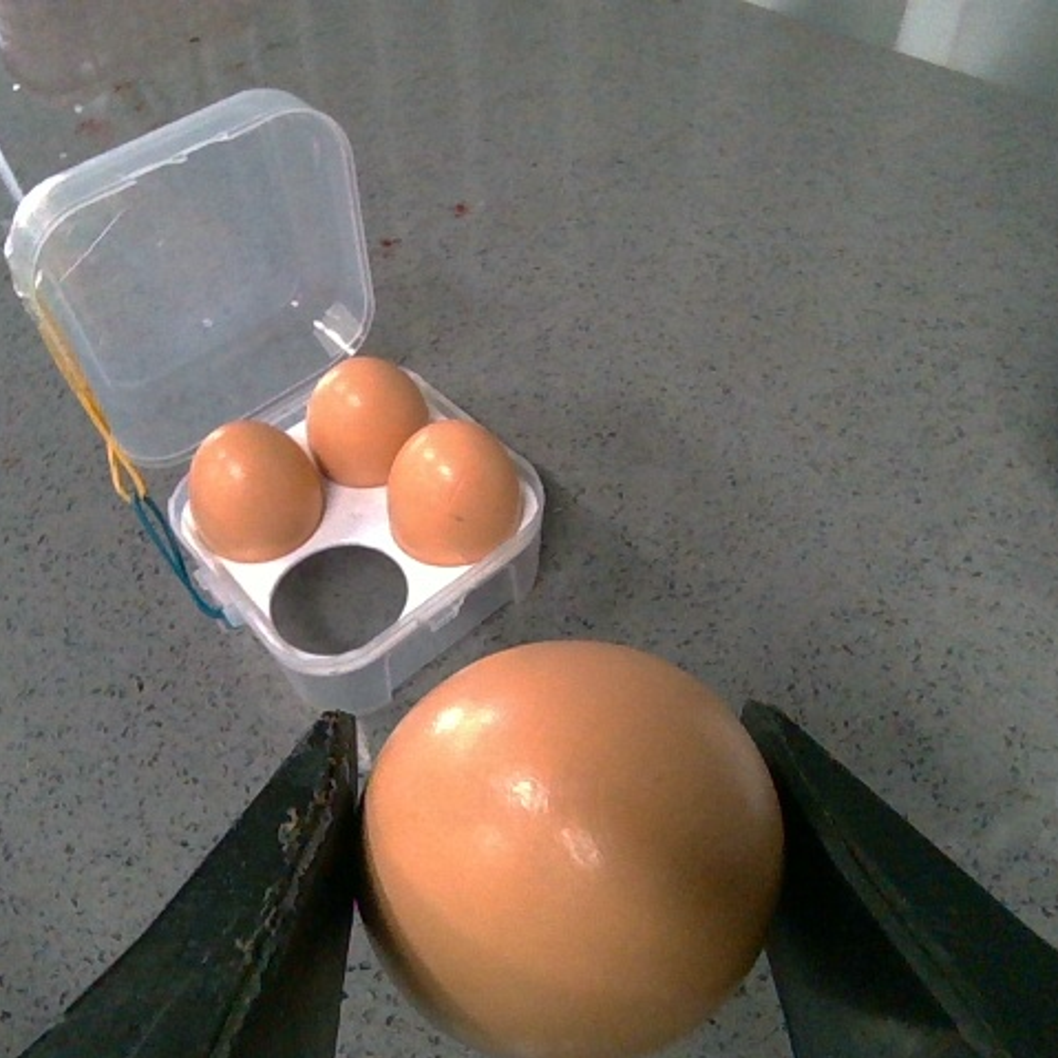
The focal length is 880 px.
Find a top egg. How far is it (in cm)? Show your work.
Position in the image: (363, 407)
Opposite edges: (323, 474), (397, 367)
Span in pixels = sqrt((397 - 323)^2 + (474 - 367)^2) = 130 px
True span ≈ 4.3 cm
Depth = focal length * true span / span in pixels = 880 * 4.3 / 130 = 29.1 cm
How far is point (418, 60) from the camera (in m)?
0.557
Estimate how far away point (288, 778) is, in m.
0.083
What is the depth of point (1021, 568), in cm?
27.4
